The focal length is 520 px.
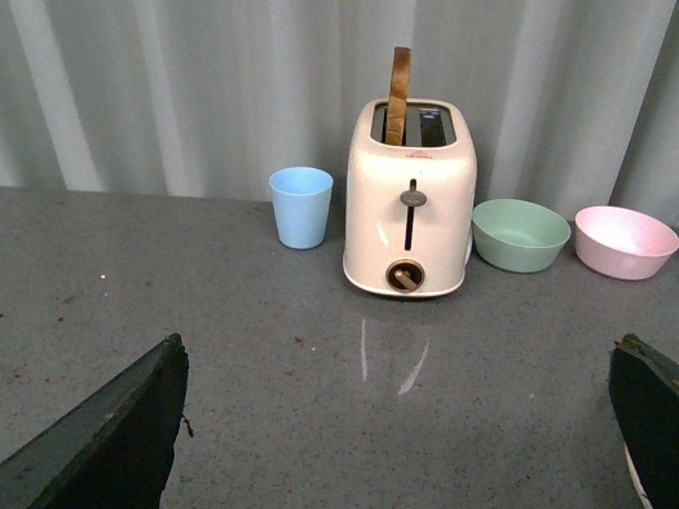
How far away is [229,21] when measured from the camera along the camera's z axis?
2.109 ft

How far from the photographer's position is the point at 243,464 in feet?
1.29

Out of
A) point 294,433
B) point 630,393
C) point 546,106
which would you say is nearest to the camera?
point 630,393

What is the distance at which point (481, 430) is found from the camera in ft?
1.39

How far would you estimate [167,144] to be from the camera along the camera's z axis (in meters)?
0.72

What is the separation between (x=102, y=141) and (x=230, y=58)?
23.5 centimetres

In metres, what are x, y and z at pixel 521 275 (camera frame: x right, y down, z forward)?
(0.219, 0.026, 0.615)

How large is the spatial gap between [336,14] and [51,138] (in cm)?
45.5

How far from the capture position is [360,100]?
0.68m

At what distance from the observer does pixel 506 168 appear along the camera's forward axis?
0.70m

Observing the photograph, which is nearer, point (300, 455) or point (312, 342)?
point (300, 455)

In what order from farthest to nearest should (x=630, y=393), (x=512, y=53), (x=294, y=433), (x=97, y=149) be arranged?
(x=97, y=149)
(x=512, y=53)
(x=294, y=433)
(x=630, y=393)

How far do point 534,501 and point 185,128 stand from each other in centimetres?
60.8

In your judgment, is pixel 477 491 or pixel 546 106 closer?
pixel 477 491

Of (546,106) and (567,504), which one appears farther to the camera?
(546,106)

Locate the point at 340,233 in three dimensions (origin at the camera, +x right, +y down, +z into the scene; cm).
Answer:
(0.2, -2.9, 69.0)

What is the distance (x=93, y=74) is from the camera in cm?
69.5

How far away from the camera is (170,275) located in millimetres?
602

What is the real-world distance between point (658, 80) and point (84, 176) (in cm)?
79.8

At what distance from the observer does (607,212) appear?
685mm

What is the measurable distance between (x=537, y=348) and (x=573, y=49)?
1.225 feet

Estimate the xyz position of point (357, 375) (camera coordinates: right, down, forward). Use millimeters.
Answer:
(17, 110, 472)

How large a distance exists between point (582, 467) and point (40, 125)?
31.58 inches
